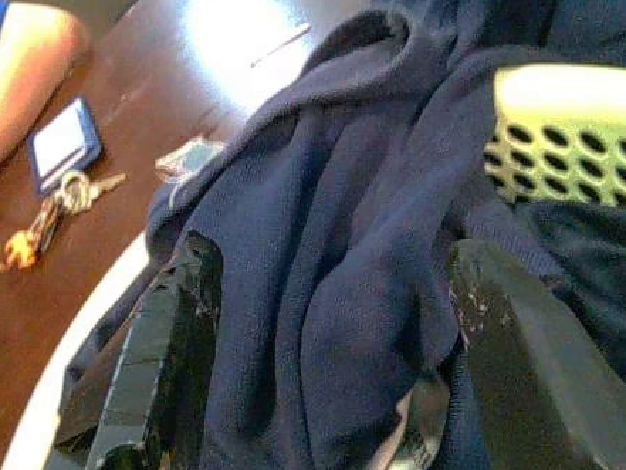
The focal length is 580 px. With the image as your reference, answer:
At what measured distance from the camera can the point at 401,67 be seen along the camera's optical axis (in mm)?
180

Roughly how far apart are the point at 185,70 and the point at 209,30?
0.136 feet

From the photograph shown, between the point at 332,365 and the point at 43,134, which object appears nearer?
the point at 332,365

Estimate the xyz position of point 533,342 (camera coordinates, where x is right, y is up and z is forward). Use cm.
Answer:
(2.7, -1.3, 7.6)

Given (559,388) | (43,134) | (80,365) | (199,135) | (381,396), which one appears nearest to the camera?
(559,388)

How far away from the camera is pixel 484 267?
0.092 metres

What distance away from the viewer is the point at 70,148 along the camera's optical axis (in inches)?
17.41

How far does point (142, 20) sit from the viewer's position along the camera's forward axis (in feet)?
1.685

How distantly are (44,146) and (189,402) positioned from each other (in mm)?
449

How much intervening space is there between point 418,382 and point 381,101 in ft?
0.291

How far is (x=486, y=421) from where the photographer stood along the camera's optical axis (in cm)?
9.0

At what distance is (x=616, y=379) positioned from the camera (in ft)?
0.235

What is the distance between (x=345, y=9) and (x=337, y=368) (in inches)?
11.44

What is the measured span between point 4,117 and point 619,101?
487mm

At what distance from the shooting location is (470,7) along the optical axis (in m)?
0.200

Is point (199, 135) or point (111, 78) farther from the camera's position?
point (111, 78)

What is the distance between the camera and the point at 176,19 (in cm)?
48.5

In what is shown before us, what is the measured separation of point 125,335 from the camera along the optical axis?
7.7cm

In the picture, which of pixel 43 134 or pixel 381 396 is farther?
pixel 43 134

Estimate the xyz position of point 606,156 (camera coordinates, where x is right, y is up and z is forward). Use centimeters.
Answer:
(8.5, 2.3, 17.4)

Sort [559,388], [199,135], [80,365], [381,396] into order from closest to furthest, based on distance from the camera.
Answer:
1. [559,388]
2. [381,396]
3. [80,365]
4. [199,135]

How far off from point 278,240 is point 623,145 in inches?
4.04

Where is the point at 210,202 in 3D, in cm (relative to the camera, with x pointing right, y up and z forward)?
(-3.2, 1.0, 18.0)
